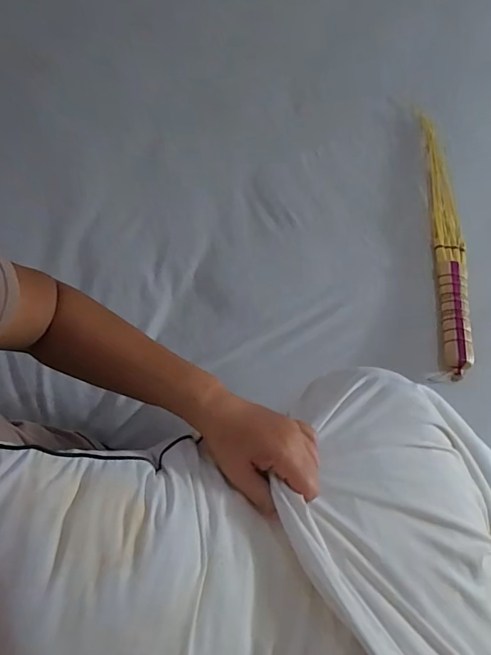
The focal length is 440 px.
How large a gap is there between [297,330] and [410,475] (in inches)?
11.95

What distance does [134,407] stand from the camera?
63.8 cm

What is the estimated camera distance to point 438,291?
67.6 cm

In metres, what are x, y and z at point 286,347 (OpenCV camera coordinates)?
(0.063, 0.030, 0.675)

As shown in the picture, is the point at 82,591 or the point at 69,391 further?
the point at 69,391

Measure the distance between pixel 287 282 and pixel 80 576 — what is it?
514mm

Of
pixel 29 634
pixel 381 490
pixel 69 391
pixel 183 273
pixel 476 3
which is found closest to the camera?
pixel 29 634

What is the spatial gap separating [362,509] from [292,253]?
43.2cm

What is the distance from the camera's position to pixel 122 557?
29.9 cm

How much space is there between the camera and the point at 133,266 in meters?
0.711

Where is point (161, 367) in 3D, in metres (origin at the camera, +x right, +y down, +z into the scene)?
(-0.077, 0.036, 0.402)

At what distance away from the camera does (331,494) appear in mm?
407

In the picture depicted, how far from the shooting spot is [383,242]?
719 mm

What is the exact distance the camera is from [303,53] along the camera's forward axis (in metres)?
1.348

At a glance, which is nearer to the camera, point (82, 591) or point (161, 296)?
point (82, 591)

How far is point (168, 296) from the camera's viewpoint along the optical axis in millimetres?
697

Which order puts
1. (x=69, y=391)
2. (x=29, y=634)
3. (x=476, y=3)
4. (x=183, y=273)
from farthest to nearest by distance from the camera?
1. (x=476, y=3)
2. (x=183, y=273)
3. (x=69, y=391)
4. (x=29, y=634)

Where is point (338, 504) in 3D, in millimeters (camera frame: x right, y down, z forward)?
(85, 162, 402)

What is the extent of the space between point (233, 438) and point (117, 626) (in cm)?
14.9

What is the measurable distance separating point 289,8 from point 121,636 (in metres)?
1.430

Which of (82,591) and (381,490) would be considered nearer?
(82,591)

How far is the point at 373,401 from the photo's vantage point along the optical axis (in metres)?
0.458

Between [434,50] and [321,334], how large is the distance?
3.478ft
